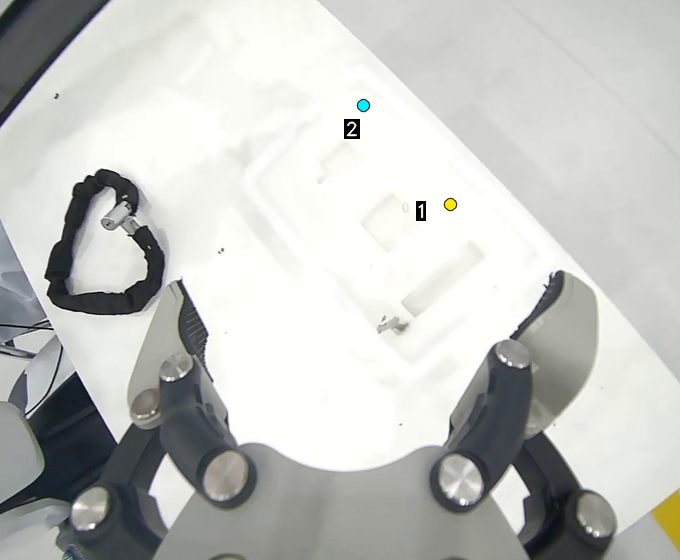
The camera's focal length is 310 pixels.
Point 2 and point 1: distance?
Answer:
0.146 metres
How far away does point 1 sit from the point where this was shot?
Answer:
0.317 metres
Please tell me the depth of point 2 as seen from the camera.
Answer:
0.333 metres
